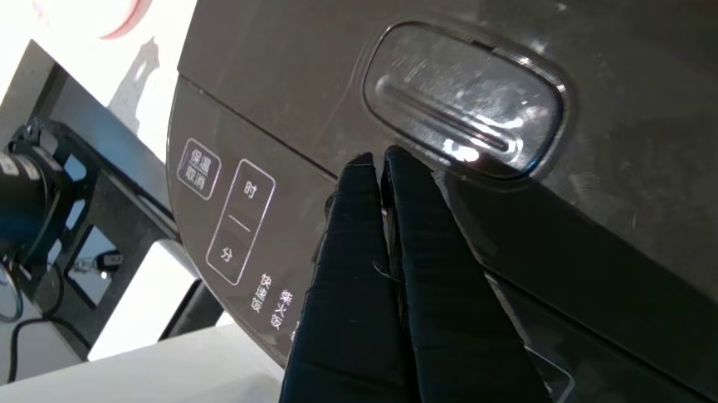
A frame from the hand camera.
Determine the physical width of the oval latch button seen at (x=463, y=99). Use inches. About 1.2 in.
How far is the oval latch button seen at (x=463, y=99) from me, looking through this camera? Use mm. About 145 mm.
